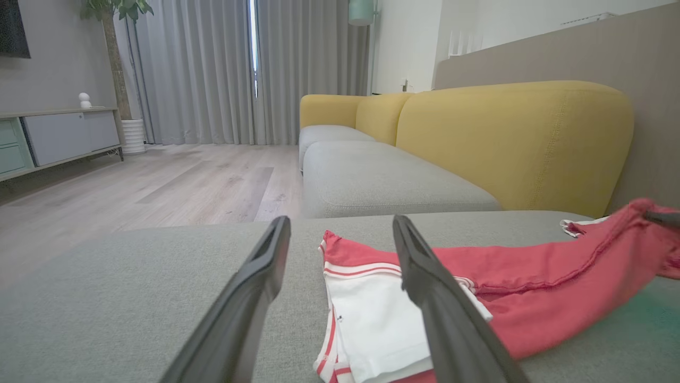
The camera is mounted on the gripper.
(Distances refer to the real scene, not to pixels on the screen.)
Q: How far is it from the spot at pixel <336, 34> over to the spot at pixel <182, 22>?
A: 186.0 centimeters
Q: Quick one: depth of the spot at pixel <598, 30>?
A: 77.0 centimeters
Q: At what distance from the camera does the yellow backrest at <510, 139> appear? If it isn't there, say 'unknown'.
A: 76.9 centimeters
